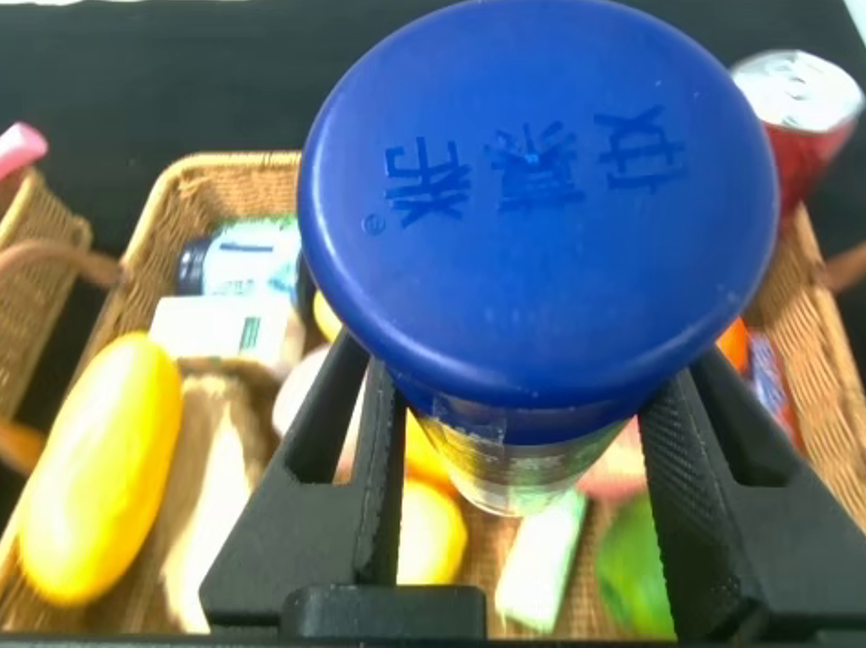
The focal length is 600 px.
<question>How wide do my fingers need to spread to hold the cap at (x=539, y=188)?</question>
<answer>roughly 5.4 cm</answer>
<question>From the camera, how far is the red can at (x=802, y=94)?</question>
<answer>roughly 26.7 cm</answer>
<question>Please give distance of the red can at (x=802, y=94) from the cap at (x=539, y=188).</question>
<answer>roughly 26.2 cm</answer>
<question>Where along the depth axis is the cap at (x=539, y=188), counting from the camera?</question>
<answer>roughly 6.6 cm</answer>
